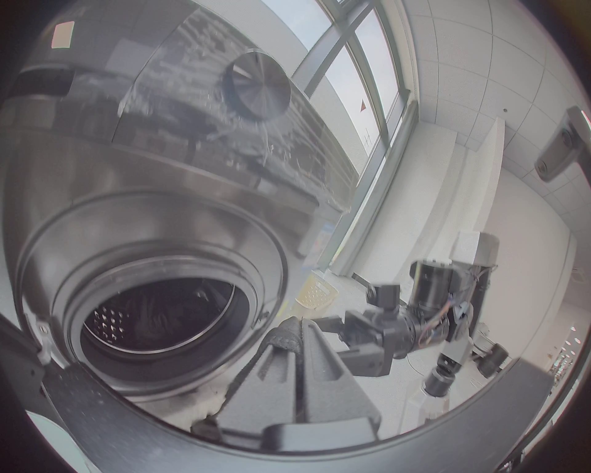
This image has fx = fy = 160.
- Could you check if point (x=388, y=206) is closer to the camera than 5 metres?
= Yes
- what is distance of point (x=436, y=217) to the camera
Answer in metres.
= 1.67
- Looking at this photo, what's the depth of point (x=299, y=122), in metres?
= 0.15
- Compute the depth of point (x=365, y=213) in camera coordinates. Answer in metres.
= 1.95
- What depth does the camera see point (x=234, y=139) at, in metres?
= 0.11
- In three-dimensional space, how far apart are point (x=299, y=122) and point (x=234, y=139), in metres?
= 0.08
